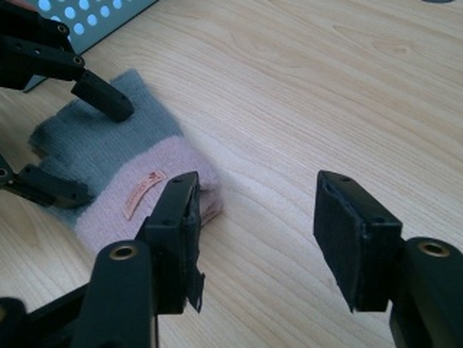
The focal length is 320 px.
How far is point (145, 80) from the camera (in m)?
0.27
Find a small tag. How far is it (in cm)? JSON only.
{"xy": [155, 177], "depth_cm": 18.1}
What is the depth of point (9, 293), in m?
0.19
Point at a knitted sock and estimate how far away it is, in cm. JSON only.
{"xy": [123, 150], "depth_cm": 22.2}
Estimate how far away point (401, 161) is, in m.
0.21
